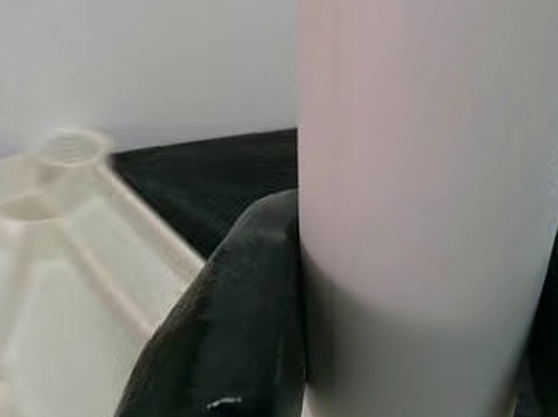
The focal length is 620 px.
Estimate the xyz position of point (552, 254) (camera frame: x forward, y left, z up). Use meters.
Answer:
(0.071, -0.033, -0.006)

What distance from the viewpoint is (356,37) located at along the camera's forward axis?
0.192 feet

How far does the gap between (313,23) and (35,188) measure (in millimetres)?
497

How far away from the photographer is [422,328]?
0.067 metres

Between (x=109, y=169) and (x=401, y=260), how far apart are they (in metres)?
0.501

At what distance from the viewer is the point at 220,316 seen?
0.210ft

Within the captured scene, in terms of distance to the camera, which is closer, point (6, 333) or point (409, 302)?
point (409, 302)

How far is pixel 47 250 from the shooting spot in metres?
0.472

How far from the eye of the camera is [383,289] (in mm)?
67

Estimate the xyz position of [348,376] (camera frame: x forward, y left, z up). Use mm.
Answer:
(76, -9, -21)

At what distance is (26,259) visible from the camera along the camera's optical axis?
18.30 inches

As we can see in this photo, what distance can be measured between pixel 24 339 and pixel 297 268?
38.2 cm

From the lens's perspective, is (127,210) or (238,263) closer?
(238,263)

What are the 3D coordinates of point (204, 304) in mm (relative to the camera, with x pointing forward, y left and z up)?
(66, 7, -10)

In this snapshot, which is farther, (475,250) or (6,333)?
(6,333)

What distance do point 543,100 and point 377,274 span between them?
25mm

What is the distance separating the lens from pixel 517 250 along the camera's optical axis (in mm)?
63

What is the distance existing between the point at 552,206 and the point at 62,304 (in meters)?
0.412

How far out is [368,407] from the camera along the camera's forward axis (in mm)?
76

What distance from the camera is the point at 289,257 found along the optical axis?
0.243 ft
